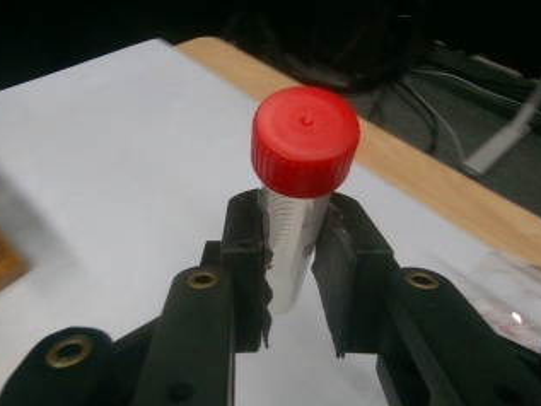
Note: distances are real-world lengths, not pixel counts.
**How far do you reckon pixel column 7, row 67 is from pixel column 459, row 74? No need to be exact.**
72 inches

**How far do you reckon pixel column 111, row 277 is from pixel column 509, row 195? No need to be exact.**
54 inches

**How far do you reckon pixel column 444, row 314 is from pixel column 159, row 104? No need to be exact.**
17 inches

